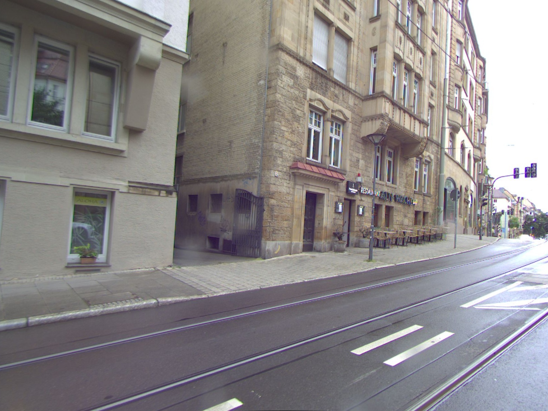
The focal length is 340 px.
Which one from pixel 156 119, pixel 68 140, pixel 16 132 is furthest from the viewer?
pixel 156 119

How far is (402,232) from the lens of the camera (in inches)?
749

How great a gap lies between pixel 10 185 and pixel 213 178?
7.49 meters

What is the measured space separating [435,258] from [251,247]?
679cm

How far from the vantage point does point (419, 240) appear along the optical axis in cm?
1761

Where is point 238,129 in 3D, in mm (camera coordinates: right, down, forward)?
(-1321, -2752, 12911)

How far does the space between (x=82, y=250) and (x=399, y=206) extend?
51.5 ft

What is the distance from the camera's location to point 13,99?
23.4 ft

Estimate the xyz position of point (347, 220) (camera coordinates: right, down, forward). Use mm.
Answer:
(3404, 681, 15358)

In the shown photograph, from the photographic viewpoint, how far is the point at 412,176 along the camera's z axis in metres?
21.1

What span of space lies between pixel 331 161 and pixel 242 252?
5462 mm

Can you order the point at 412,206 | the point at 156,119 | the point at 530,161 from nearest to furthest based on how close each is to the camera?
the point at 156,119
the point at 412,206
the point at 530,161

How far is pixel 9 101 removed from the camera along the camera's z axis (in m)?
7.36

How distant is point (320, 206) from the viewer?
1352 centimetres

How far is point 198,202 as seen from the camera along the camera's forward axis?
48.3 feet

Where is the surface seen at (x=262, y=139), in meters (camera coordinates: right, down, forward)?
(-0.37, -2.19, 11.66)

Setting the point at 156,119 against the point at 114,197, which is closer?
the point at 114,197

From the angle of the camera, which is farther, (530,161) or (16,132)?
(530,161)

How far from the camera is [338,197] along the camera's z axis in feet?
46.9

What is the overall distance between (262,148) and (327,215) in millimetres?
3972

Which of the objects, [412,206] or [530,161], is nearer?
[412,206]

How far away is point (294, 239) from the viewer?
12.2 m

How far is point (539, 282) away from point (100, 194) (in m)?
10.6
